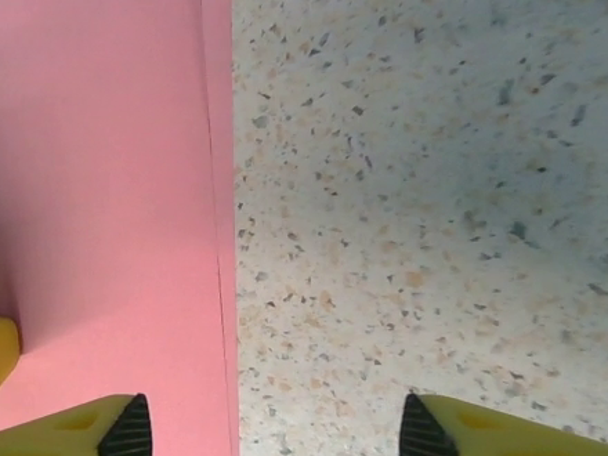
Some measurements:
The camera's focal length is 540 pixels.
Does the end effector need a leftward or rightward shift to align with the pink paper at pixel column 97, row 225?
Left
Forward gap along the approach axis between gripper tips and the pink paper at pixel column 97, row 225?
3.4in
